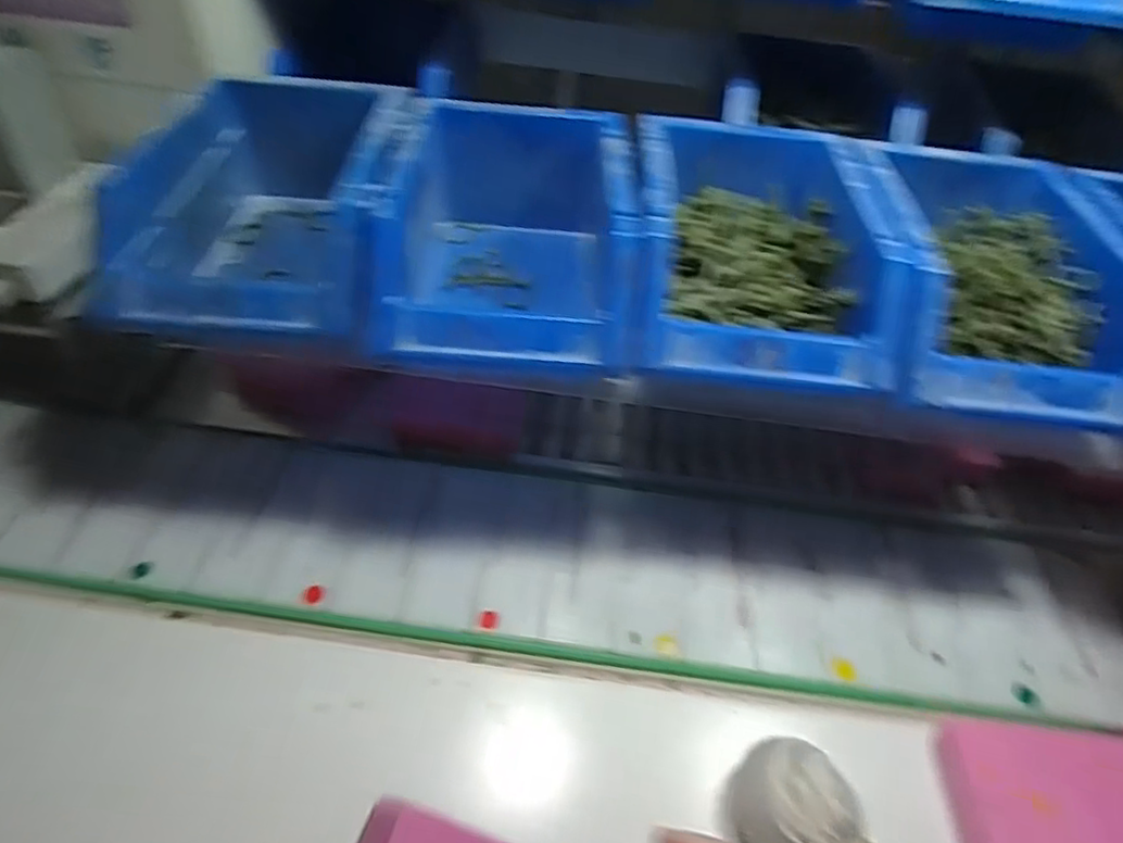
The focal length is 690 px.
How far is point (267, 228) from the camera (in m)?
0.34
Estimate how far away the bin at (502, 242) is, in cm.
37.4
